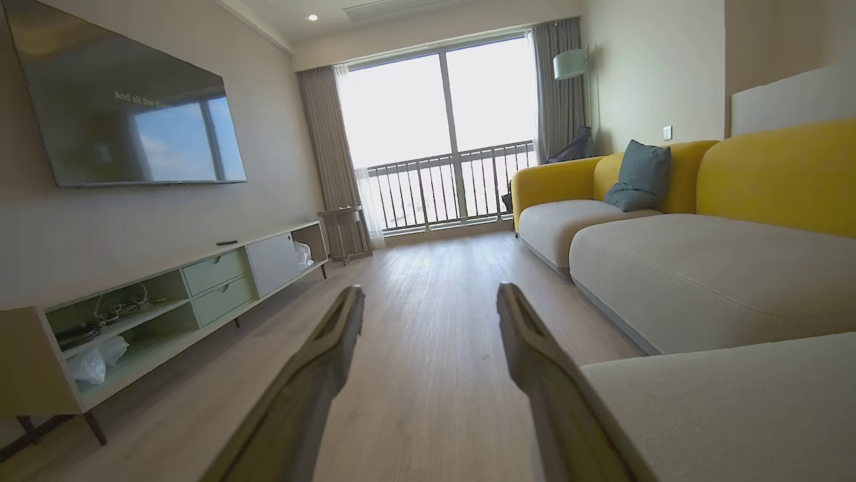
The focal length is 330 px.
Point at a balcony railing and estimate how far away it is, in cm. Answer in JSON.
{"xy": [441, 189], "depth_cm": 386.5}
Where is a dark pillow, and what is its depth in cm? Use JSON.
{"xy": [637, 193], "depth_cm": 168.0}
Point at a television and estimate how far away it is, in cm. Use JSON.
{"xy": [129, 106], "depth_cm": 153.2}
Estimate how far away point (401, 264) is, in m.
2.82
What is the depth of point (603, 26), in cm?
274.5
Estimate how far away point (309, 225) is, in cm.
258.9
